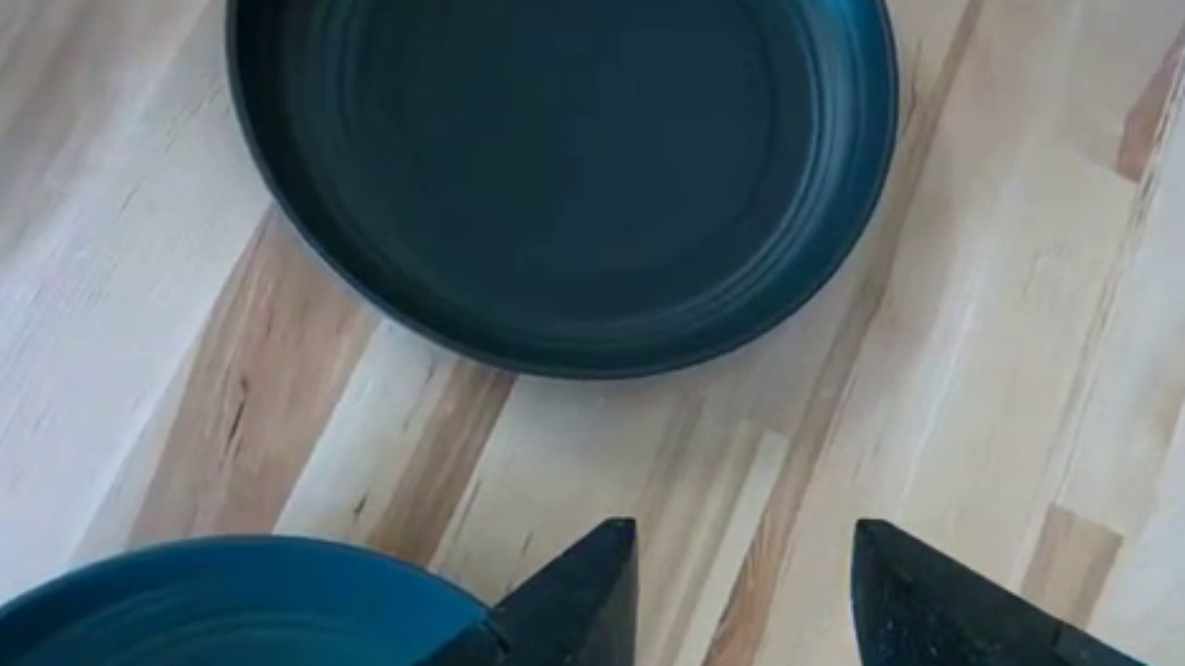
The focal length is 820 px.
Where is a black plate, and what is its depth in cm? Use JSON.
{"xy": [570, 132], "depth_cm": 26.1}
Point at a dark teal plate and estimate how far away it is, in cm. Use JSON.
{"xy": [234, 624], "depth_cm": 21.6}
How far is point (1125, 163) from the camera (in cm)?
30.8
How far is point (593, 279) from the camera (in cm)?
25.4
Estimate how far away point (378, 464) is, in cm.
24.2
